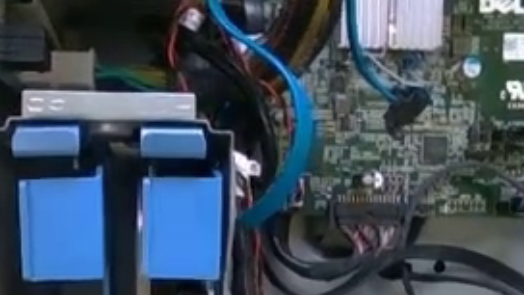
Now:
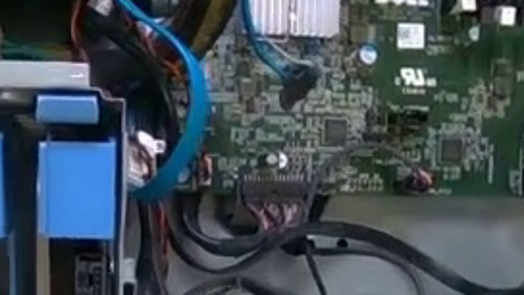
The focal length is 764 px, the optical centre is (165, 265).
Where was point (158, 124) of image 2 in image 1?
[254, 145]
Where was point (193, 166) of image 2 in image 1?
[291, 192]
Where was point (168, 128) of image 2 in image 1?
[265, 151]
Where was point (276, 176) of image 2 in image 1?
[371, 196]
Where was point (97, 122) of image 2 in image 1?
[204, 157]
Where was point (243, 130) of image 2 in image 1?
[337, 148]
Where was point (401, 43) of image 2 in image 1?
[507, 55]
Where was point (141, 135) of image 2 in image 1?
[235, 159]
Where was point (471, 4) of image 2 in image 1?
out of view
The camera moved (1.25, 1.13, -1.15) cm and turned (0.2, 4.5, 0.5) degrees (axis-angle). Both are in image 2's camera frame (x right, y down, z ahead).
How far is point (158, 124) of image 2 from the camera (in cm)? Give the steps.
Same point in image 1: (254, 145)
Lens distortion: small
Corrected for the turn = (254, 145) rotated by (-0.2, -4.5, -0.5) degrees = (193, 148)
Shift in x = 193 - 158 = 35 px
Pixels from centre = 193 - 165 = 28 px
Depth = (focal length * move right - pixels from centre * move ahead) / shift = (764 * 1.25 - 28 * (-1.15)) / 35 = (955 - (-32.2)) / 35 = 987.2 / 35 = 28.2 cm
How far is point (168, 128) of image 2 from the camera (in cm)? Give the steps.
Same point in image 1: (265, 151)
Lens distortion: small
Corrected for the turn = (265, 151) rotated by (-0.2, -4.5, -0.5) degrees = (203, 154)
Shift in x = 203 - 168 = 35 px
Pixels from centre = 203 - 165 = 38 px
Depth = (focal length * move right - pixels from centre * move ahead) / shift = (764 * 1.25 - 38 * (-1.15)) / 35 = (955 - (-43.7)) / 35 = 998.7 / 35 = 28.5 cm
